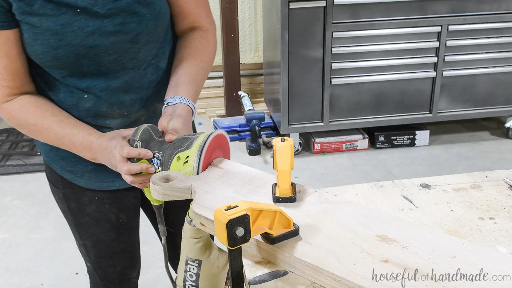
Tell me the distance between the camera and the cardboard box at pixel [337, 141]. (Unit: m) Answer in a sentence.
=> The camera sees the cardboard box at pixel [337, 141] at a depth of 2.95 m.
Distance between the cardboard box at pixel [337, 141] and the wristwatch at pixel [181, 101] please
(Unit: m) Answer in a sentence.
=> The segment joining the cardboard box at pixel [337, 141] and the wristwatch at pixel [181, 101] has a length of 1.50 m.
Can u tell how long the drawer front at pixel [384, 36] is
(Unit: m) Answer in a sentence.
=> The maximum extent of the drawer front at pixel [384, 36] is roughly 0.49 m.
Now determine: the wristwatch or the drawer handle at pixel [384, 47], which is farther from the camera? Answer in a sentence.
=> Between the drawer handle at pixel [384, 47] and the wristwatch, the one that lies farther from the camera is the drawer handle.
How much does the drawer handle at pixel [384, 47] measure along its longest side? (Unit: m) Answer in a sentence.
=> The true length of the drawer handle at pixel [384, 47], not its pixel size, is 0.50 m.
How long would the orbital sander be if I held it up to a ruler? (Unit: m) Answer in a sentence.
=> Judging from the image, the orbital sander is about 0.35 m long.
